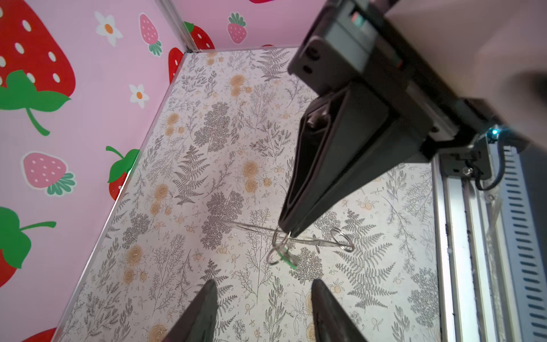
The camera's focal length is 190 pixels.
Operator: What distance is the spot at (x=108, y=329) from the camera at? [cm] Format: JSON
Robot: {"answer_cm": 39.9}
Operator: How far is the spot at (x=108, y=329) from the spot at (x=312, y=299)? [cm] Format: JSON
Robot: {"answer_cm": 52.6}
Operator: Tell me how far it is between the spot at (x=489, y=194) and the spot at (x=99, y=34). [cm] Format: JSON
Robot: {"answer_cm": 87.2}
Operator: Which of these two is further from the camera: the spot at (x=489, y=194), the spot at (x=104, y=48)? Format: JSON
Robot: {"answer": "spot at (x=104, y=48)"}
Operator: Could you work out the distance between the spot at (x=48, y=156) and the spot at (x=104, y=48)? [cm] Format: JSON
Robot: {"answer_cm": 27.2}
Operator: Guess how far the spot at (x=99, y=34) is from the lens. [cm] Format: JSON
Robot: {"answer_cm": 45.6}
